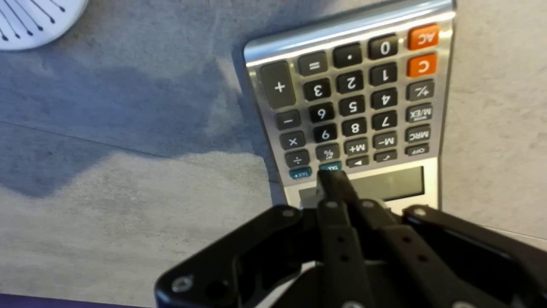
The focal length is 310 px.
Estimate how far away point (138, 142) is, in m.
0.194
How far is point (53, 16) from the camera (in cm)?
14.1
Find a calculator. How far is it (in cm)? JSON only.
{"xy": [352, 107], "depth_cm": 16.8}
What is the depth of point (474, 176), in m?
0.228
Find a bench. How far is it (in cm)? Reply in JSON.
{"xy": [128, 223], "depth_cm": 24.4}
